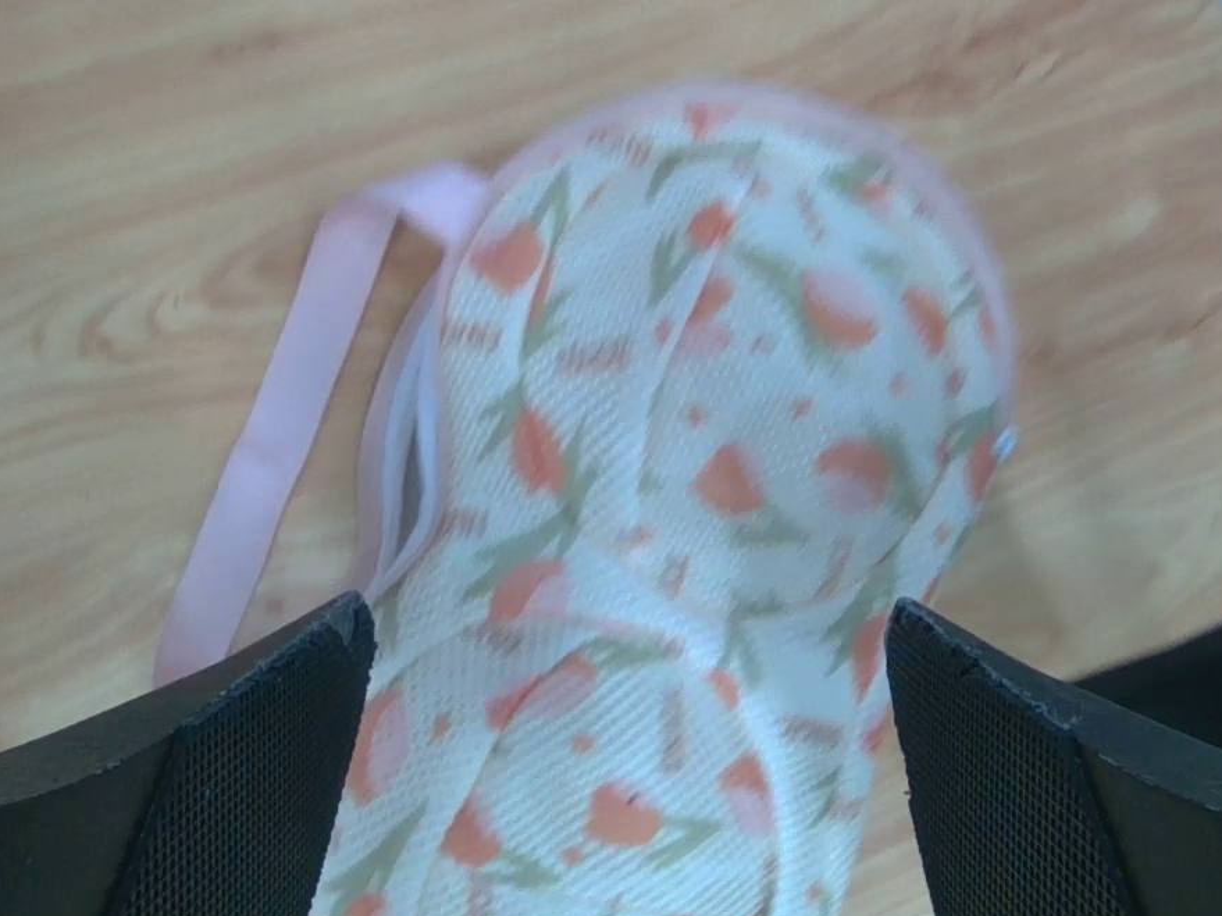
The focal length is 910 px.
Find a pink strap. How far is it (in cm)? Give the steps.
Pixel: (435, 196)
Endpoints: (164, 628), (429, 167)
Size in the image = sqrt((429 - 164)**2 + (628 - 167)**2) = 532 px
Real size ~ 16.3 cm
Depth = focal length * real size / size in the image = 910 * 16.3 / 532 = 27.9 cm
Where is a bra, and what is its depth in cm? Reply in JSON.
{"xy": [584, 856], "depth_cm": 24.8}
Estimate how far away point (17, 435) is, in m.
0.260
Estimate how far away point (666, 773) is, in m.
0.254
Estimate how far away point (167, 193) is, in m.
0.269
